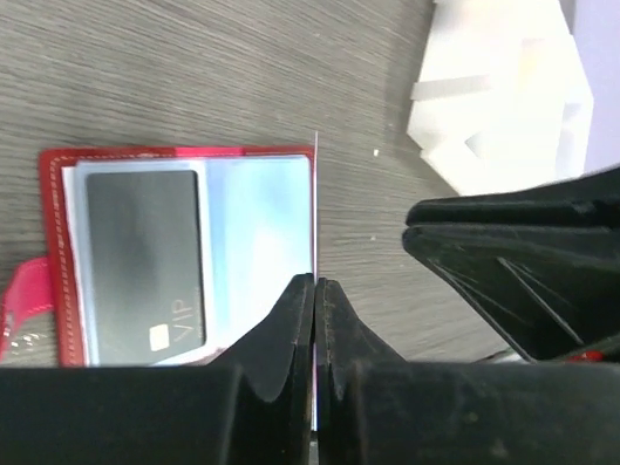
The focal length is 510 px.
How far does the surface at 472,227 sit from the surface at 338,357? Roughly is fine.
~124 mm

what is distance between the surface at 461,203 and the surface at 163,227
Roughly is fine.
~129 mm

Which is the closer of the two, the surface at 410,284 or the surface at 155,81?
the surface at 155,81

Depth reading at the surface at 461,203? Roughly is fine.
~204 mm

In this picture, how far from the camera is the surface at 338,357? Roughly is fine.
~86 mm

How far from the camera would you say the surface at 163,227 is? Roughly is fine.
~227 mm

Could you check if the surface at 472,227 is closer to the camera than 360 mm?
yes

